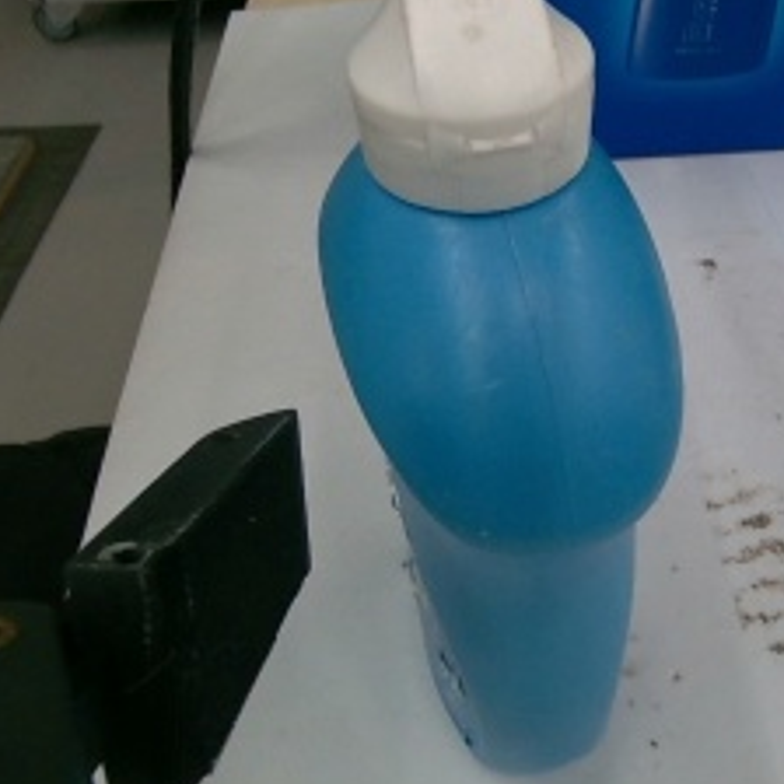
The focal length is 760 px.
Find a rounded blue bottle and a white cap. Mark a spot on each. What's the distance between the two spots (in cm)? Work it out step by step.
Rounded blue bottle: at (498, 299), depth ≈ 10.0 cm
White cap: at (470, 61), depth ≈ 9.2 cm
Difference in the image plane ≈ 2.8 cm
Depth difference = 10.0 − 9.2 = 0.8 cm
Straight-line distance = √(difference in the image plane² + depth difference²) = √(2.8² + 0.8²) = 2.9 cm
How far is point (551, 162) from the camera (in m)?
0.098
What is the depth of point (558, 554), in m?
0.115
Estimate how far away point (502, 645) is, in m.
0.148
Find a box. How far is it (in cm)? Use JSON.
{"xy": [729, 71], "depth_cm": 36.5}
